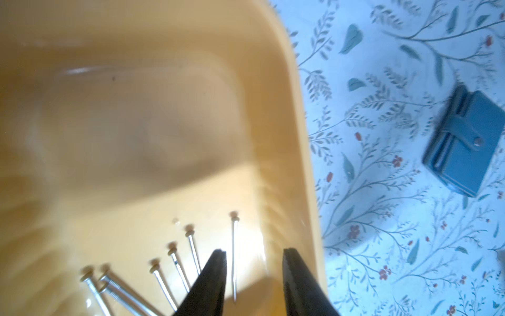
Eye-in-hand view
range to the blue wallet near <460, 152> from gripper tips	27.2cm
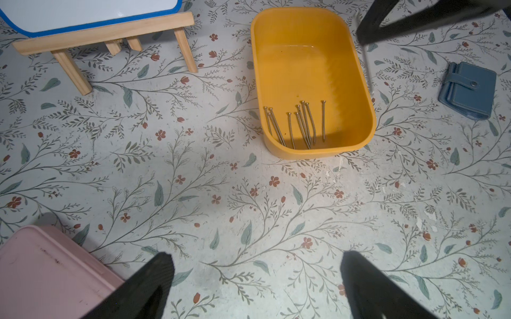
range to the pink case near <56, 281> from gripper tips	26.4cm
